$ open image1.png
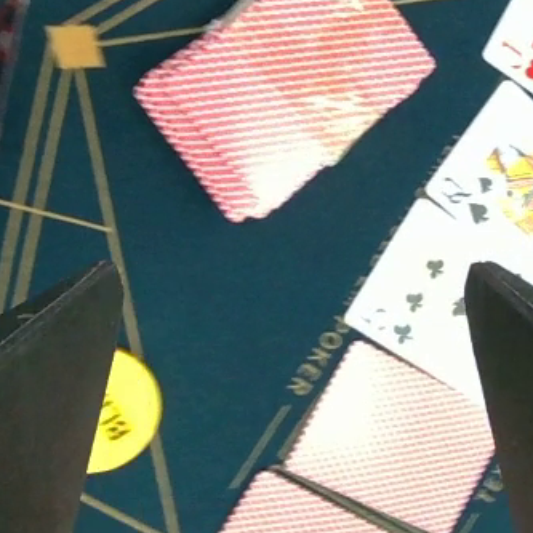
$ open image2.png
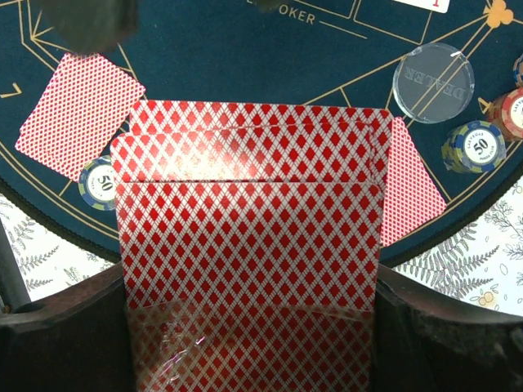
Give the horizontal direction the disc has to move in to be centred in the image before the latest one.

right

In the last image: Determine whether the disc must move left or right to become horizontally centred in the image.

left

